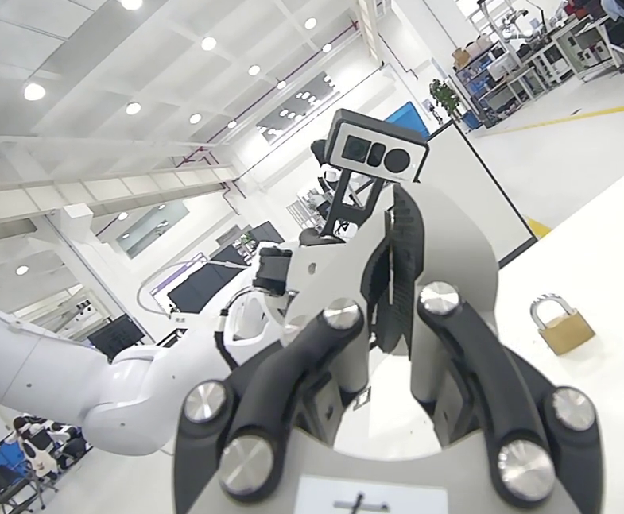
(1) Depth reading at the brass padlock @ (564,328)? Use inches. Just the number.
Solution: 13.7
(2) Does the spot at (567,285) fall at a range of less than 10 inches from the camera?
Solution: No.
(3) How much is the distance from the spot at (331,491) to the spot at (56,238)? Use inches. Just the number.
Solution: 264.9
